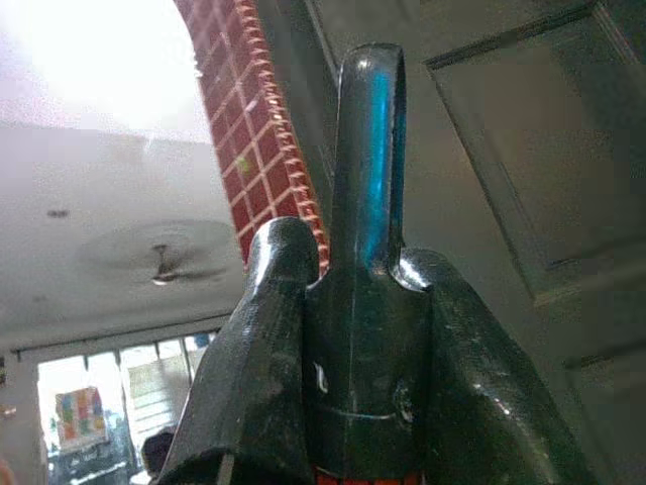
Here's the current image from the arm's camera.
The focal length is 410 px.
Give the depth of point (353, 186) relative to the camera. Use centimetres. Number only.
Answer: 7.6
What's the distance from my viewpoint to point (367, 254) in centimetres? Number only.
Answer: 7.2
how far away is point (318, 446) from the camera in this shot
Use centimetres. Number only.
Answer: 6.7
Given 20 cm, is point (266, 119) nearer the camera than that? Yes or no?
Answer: No
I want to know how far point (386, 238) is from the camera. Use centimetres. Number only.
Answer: 7.4
